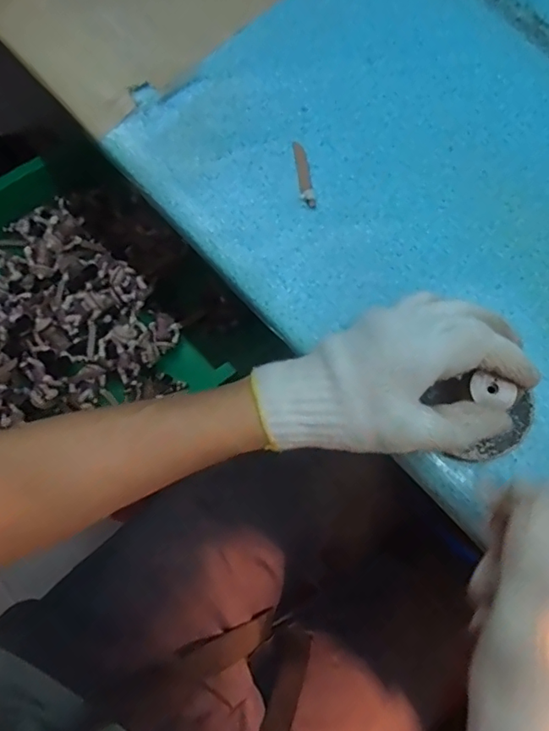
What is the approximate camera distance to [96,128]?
0.424 m

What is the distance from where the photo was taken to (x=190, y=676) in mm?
442

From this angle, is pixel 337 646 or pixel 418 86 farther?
pixel 337 646

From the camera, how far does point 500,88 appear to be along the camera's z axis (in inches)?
15.79

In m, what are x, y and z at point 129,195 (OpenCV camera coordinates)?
(-0.187, -0.221, 0.666)

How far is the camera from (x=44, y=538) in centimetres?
33.1

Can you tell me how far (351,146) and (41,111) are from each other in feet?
3.434

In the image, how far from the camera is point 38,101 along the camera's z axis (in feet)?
3.758

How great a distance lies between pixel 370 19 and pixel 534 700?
481 mm

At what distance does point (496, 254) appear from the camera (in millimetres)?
379

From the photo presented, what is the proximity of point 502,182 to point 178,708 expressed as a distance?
18.74 inches

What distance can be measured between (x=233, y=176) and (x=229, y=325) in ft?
0.846

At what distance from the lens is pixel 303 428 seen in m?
0.322

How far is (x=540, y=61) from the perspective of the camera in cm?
40.2

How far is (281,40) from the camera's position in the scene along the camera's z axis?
0.422 m

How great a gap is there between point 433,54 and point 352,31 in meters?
0.072

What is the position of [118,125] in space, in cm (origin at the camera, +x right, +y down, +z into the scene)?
(-12.8, -19.9, 42.1)

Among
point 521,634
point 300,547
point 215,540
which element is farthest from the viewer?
point 300,547

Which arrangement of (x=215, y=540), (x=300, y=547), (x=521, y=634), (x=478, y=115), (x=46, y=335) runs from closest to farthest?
(x=521, y=634) → (x=478, y=115) → (x=215, y=540) → (x=300, y=547) → (x=46, y=335)

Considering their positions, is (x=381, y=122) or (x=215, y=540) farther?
(x=215, y=540)

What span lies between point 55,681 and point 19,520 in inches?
6.99

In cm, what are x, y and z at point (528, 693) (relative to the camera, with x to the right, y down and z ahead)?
(10.6, 13.5, 22.4)

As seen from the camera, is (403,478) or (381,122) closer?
(381,122)
